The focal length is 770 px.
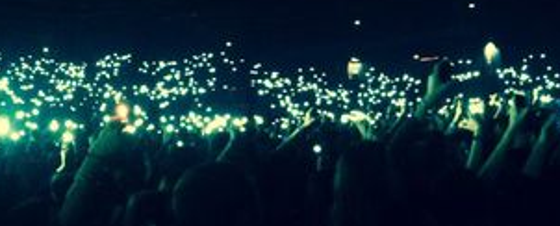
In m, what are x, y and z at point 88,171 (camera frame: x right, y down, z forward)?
(-0.95, 0.29, 3.77)

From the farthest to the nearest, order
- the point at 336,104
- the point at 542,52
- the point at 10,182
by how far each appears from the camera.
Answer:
the point at 336,104 > the point at 542,52 > the point at 10,182

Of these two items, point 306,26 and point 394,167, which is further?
point 306,26

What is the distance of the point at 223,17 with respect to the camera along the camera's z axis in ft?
64.4

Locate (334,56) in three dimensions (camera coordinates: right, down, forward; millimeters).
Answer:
(1335, -1401, 19134)

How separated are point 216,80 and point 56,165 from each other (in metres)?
12.0

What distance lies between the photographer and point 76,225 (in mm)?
3536

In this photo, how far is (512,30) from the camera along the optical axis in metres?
16.2

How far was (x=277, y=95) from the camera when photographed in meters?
19.8

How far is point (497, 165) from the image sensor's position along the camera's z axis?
396cm

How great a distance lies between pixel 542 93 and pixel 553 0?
6.23 feet

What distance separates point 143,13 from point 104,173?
623 inches

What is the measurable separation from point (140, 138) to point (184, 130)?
8.15 feet

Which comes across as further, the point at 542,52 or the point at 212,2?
the point at 212,2

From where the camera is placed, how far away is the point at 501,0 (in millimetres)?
16230

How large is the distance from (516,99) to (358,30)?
13.9m

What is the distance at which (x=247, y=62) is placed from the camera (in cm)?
1971

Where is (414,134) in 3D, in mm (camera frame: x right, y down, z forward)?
(743, 117, 4347)

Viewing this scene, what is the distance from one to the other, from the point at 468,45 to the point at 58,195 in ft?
42.6

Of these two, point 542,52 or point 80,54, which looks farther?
point 80,54

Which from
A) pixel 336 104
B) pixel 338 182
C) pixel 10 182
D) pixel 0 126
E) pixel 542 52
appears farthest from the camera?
pixel 336 104

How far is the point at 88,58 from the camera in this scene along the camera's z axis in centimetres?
1943

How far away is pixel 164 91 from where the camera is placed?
61.8 ft
